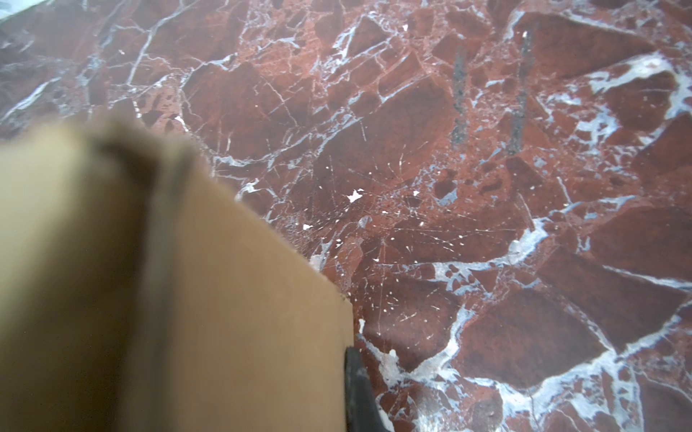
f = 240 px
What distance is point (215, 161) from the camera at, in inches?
Point (215, 161) is at a depth of 10.2 inches.

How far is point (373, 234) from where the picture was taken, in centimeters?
The range from the camera to point (373, 234) is 20.5 centimeters.

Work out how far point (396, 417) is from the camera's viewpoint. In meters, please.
Point (396, 417) is at a depth of 0.175 meters.

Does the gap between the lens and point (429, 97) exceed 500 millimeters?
No

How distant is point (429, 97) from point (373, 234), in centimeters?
Measured point to point, point (373, 234) and point (429, 97) are 12.7 centimeters apart.

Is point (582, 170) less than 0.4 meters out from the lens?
Yes

